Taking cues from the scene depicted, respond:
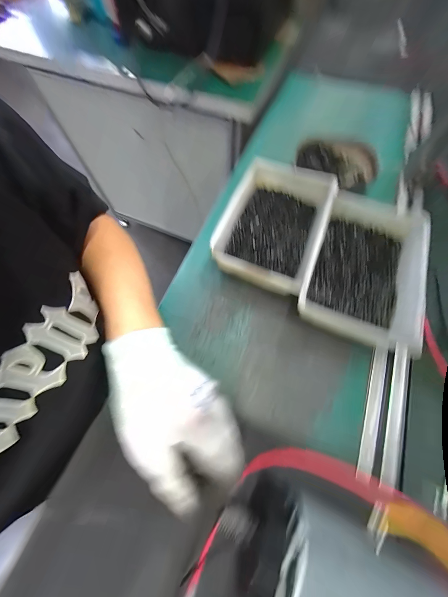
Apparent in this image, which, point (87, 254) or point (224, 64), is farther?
point (224, 64)

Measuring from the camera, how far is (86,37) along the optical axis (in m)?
0.636

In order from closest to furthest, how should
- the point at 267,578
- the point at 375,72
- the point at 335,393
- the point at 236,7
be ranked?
the point at 267,578 < the point at 335,393 < the point at 236,7 < the point at 375,72

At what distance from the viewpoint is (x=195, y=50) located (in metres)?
0.560

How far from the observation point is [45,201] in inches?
7.58

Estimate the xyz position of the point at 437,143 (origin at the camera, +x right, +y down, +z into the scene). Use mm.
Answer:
(352, -257, 351)

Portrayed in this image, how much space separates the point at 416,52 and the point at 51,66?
1.044 m

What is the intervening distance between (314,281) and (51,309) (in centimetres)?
30.2

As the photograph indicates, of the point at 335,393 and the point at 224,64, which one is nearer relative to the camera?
the point at 335,393

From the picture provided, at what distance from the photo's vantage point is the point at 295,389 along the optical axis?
0.293m

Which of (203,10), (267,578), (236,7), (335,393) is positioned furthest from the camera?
(203,10)

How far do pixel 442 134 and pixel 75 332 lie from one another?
595 millimetres

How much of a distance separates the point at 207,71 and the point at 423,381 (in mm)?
823

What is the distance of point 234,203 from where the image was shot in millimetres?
337

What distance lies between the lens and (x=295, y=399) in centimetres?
29.0

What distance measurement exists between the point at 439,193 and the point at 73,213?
61.4 centimetres

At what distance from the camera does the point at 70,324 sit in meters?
0.209

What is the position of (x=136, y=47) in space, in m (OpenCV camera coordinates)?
(-0.224, -0.643, 0.544)

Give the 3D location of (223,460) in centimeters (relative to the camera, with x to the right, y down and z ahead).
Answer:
(-0.1, 12.2, 15.9)

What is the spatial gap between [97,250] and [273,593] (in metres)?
0.335

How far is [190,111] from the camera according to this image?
54.6 centimetres

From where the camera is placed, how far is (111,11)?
59.4cm

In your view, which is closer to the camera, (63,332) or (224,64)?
(63,332)
